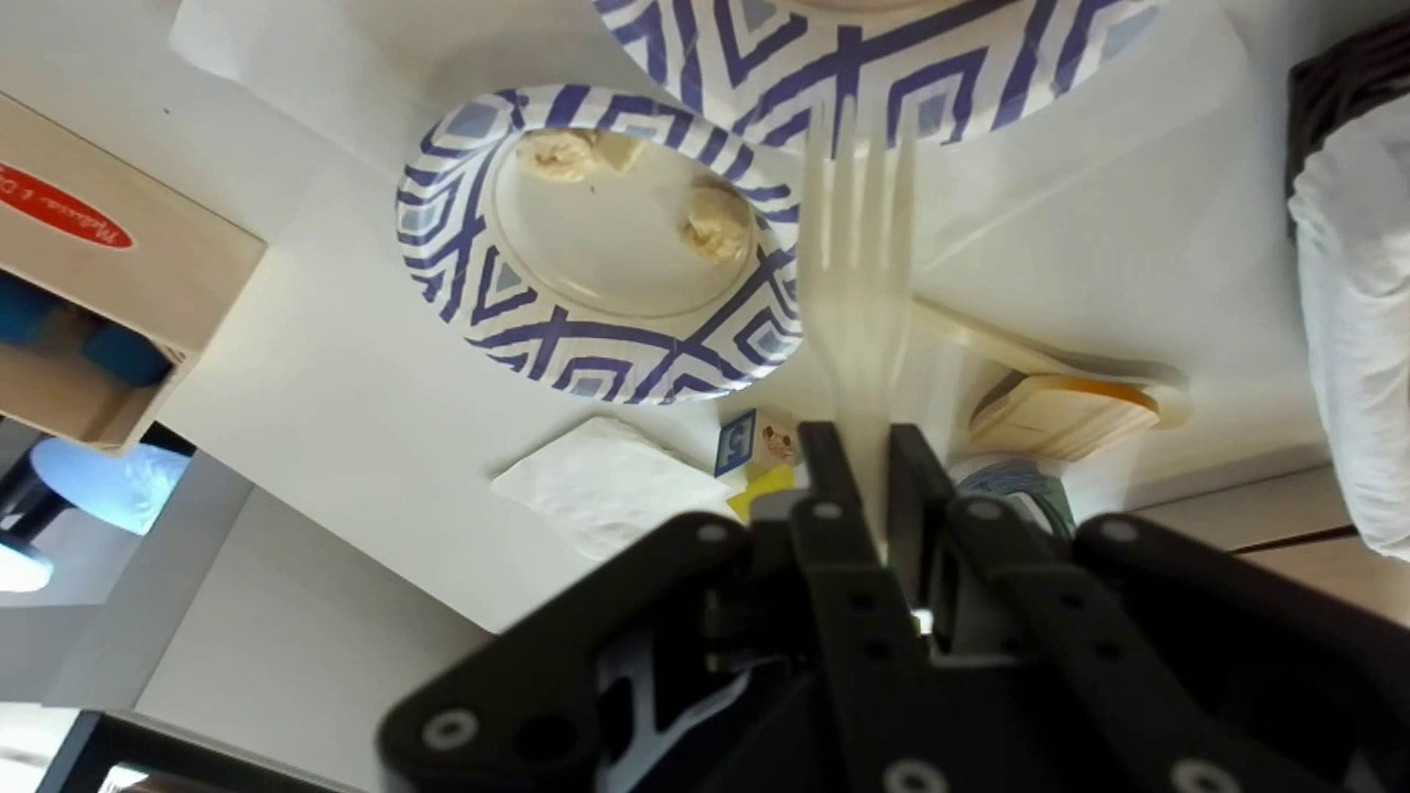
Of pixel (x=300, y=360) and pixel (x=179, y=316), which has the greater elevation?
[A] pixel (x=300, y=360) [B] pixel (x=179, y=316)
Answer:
B
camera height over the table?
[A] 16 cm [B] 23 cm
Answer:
B
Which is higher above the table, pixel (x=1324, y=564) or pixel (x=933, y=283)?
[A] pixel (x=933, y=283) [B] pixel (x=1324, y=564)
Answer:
B
